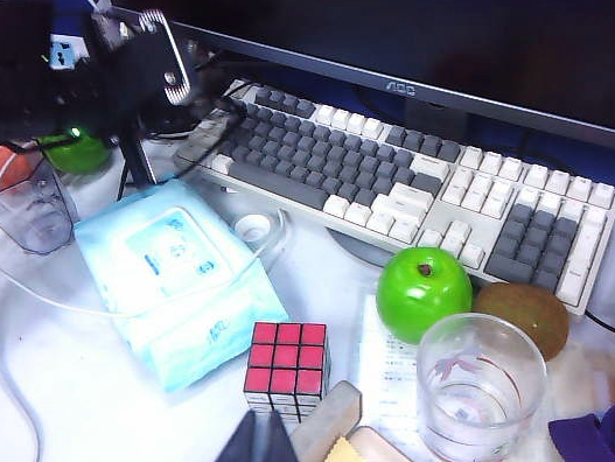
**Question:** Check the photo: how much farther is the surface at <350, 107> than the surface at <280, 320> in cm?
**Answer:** ~19.1 cm.

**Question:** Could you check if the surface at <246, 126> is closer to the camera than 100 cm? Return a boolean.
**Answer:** True

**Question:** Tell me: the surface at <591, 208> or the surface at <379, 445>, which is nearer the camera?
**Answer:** The surface at <379, 445>.

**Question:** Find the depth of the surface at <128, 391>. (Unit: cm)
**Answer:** ~45.6 cm.

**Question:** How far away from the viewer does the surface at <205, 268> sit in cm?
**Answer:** ~47.9 cm.

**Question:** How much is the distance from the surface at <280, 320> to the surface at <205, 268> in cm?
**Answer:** ~8.3 cm.

